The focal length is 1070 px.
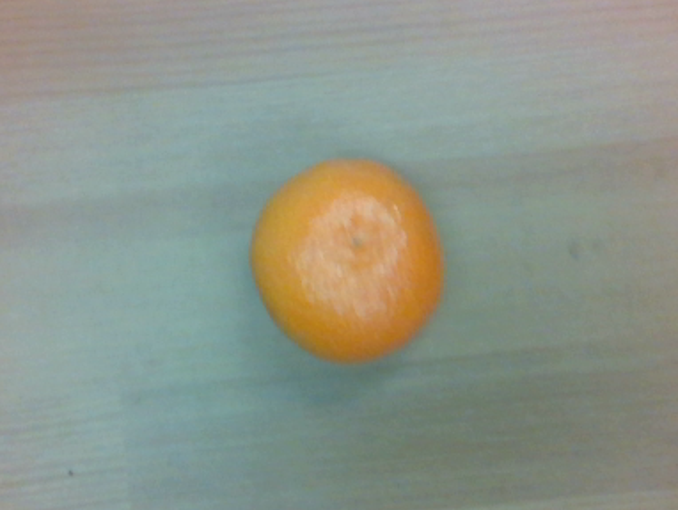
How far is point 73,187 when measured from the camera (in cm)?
30.6

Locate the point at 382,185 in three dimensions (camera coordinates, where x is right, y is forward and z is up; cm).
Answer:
(1.1, 28.3, 1.8)

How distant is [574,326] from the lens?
309mm

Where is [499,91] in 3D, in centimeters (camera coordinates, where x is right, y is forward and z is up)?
(4.6, 31.2, 4.7)

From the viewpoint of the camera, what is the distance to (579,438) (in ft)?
1.01

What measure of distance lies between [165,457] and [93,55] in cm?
11.6

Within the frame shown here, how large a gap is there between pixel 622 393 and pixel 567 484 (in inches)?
1.19

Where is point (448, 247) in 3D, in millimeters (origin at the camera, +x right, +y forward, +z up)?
(31, 309, 2)

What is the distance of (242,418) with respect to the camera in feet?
1.00

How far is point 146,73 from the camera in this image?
12.13 inches

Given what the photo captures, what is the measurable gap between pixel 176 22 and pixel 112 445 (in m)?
0.12

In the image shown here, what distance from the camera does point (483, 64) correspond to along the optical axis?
31.2cm

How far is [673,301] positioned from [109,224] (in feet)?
0.53

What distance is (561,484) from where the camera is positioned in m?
0.31

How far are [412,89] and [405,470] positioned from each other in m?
0.11

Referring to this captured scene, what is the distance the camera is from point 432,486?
30.5 cm

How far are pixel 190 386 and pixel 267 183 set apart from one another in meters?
0.06

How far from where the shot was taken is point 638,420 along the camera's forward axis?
12.13 inches
